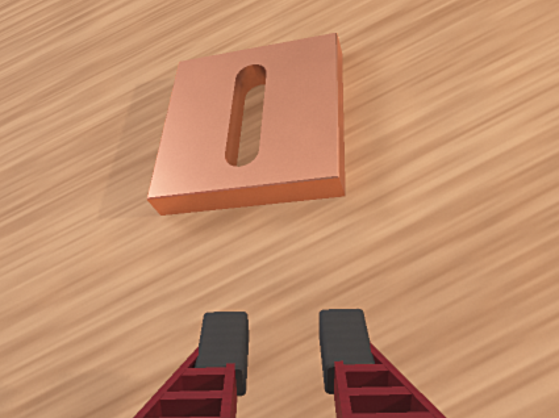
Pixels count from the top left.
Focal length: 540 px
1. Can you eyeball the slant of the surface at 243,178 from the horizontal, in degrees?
0
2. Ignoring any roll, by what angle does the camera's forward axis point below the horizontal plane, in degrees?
55
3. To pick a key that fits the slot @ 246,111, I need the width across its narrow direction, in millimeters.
13
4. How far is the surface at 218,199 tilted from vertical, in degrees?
0
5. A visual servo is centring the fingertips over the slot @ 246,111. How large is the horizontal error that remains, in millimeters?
98
